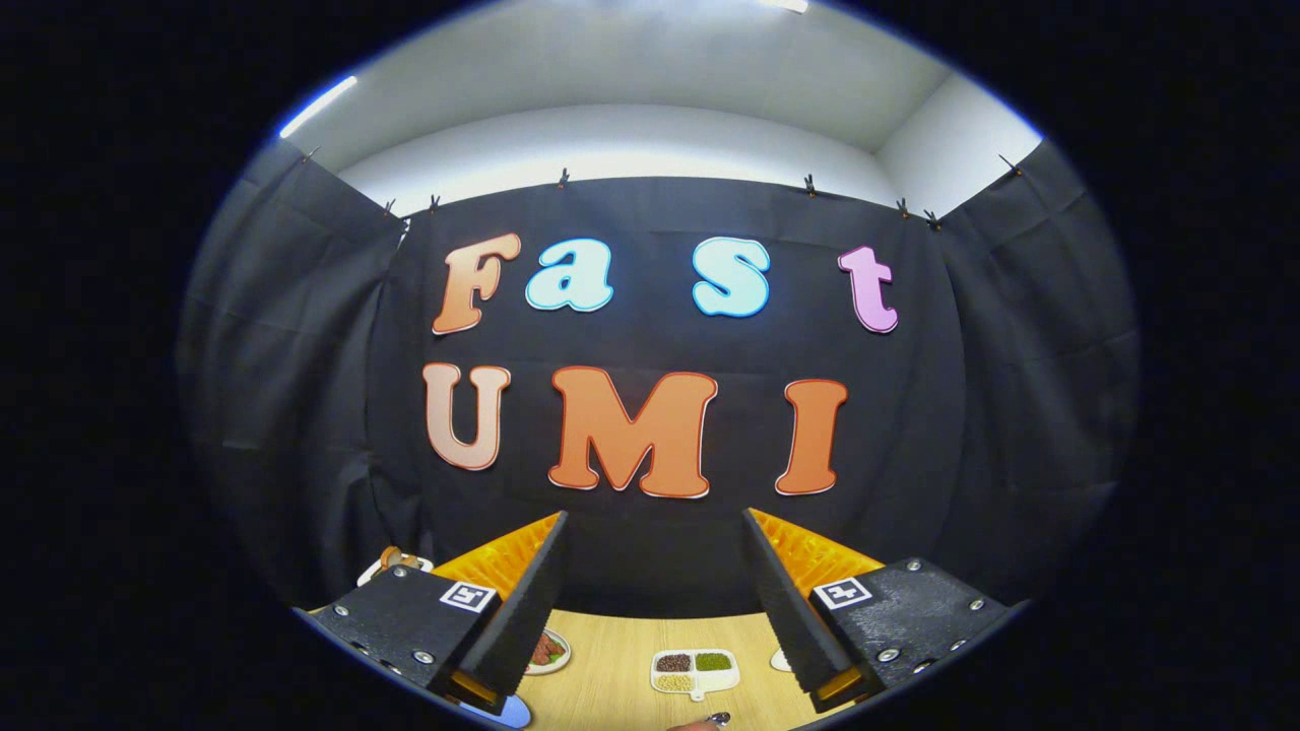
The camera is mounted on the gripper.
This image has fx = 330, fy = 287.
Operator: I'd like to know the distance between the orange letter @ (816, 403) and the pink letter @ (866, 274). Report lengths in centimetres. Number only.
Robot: 44
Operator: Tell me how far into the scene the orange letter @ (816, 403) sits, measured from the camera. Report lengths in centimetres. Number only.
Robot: 67
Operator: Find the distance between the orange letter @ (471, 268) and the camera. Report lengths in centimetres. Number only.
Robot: 78
